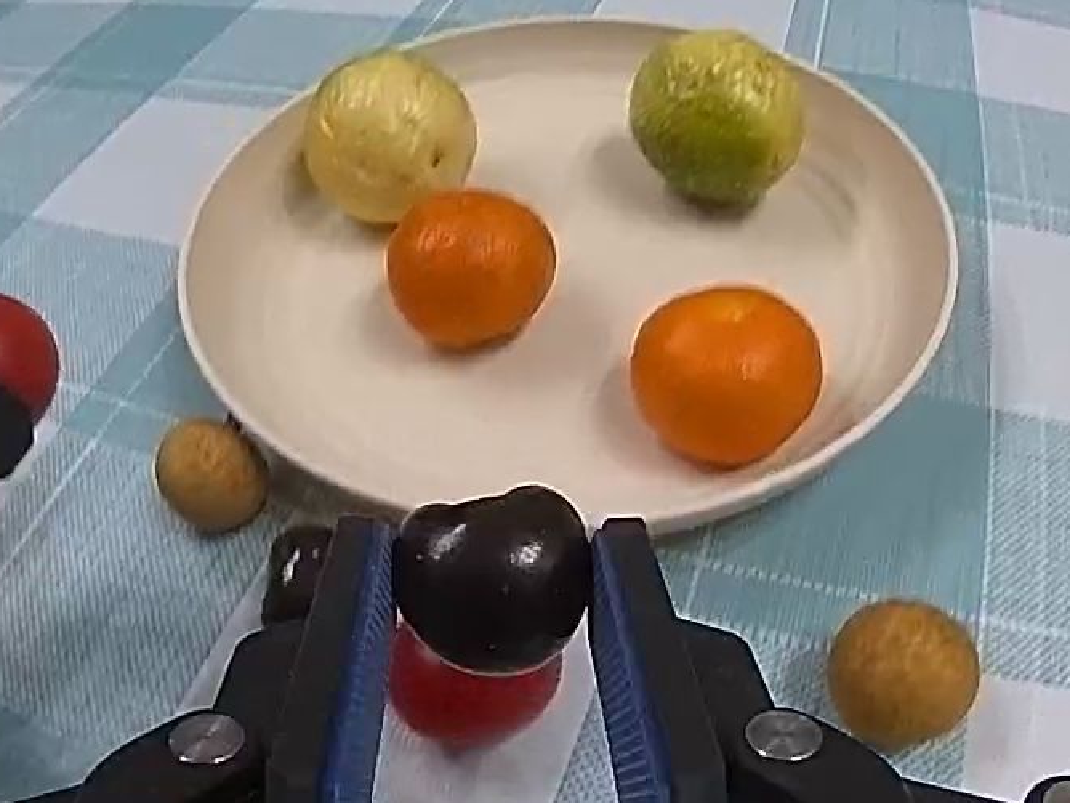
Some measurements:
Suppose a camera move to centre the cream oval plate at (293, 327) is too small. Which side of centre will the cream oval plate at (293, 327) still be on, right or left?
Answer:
left
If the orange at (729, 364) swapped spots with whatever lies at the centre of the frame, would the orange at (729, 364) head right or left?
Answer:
left
